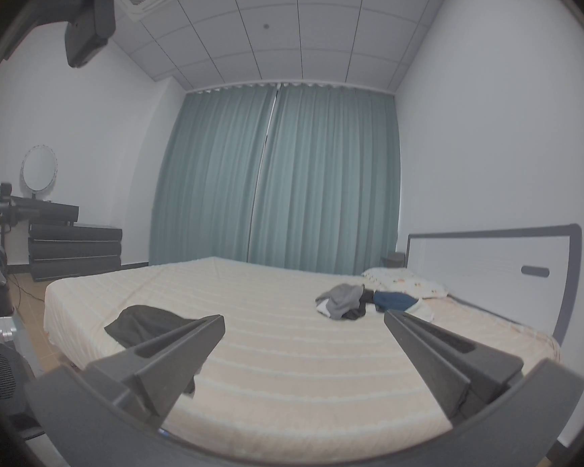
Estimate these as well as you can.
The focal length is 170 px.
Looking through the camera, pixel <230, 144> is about 2.0 meters away.
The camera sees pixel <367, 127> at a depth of 1.9 meters.
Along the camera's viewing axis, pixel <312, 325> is 0.6 meters out.
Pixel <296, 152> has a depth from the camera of 1.9 meters.
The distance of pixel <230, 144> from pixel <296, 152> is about 0.9 meters.
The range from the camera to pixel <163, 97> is 1.8 meters.
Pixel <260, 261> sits 1.9 meters from the camera.
